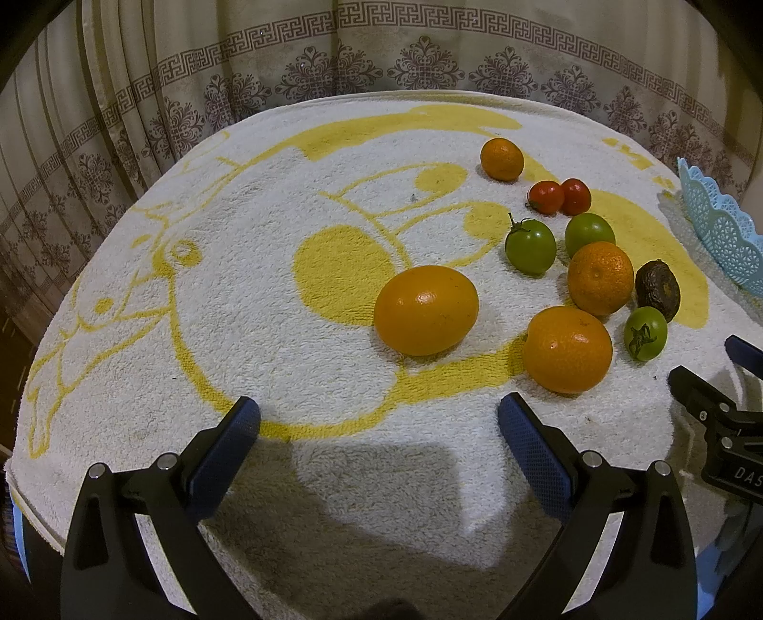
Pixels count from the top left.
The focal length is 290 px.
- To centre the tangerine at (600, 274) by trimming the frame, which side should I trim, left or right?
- left
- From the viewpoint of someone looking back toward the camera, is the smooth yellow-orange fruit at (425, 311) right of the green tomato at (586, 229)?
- yes
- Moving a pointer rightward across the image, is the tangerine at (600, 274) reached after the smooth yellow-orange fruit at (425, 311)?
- yes
